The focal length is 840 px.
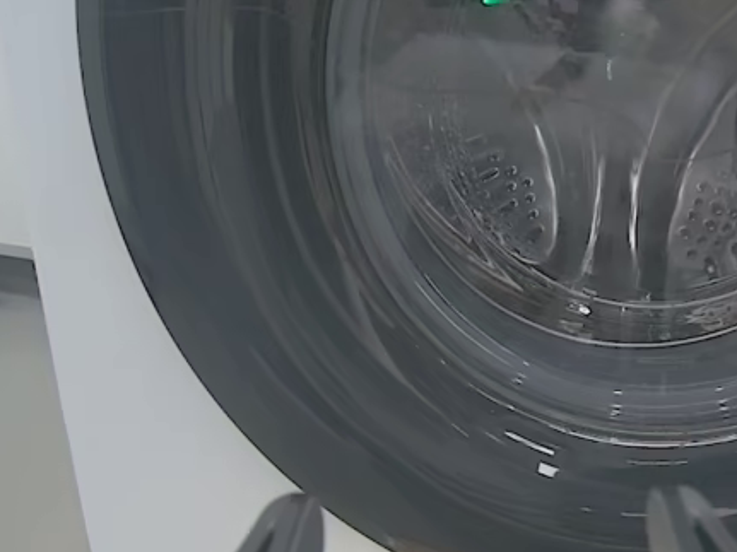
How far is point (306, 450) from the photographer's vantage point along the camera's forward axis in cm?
33.4

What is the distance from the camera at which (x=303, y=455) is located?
0.335 m

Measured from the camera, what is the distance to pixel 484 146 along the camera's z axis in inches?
13.50

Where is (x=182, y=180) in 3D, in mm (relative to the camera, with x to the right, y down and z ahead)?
(-62, -32, 301)

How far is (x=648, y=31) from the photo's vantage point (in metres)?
0.318

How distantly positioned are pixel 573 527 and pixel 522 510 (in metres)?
0.023

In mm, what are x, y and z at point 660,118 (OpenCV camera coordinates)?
(116, -62, 330)

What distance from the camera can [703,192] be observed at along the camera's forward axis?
1.110 feet

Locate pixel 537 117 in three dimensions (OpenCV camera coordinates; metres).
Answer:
(0.068, -0.063, 0.339)

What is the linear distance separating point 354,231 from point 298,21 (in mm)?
81

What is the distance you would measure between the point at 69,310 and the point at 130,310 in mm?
30

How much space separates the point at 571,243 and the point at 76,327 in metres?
0.219

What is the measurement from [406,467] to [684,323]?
0.135m

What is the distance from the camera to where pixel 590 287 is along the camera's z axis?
1.169 feet

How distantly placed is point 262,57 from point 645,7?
141 mm

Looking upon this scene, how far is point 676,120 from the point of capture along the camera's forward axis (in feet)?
1.082

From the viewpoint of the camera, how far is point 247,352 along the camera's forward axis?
12.63 inches

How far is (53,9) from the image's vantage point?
32.7cm
